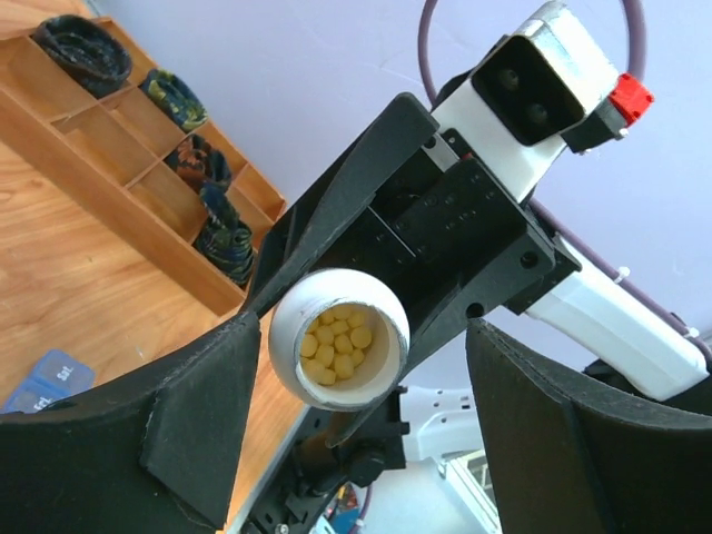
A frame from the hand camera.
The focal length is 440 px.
Question: For this image, is point (523, 184) less than 420 mm away from the camera?
Answer: Yes

Question: Which is closer: point (523, 403), point (181, 310)? Reply in plain English.
Answer: Of point (181, 310) and point (523, 403), the one nearer the lens is point (523, 403).

Question: Point (125, 172) — depth, in mm? Reply in plain English.
Answer: The distance from the camera to point (125, 172) is 505 mm.

Question: How far does the camera sit from point (666, 422), in mm? Reply in plain English.
Answer: In this image, the depth of point (666, 422) is roughly 62 mm.

Question: hey which is further back, point (69, 371) or point (188, 257)
Reply in plain English.
Answer: Measured from the camera, the farther of point (69, 371) and point (188, 257) is point (188, 257).

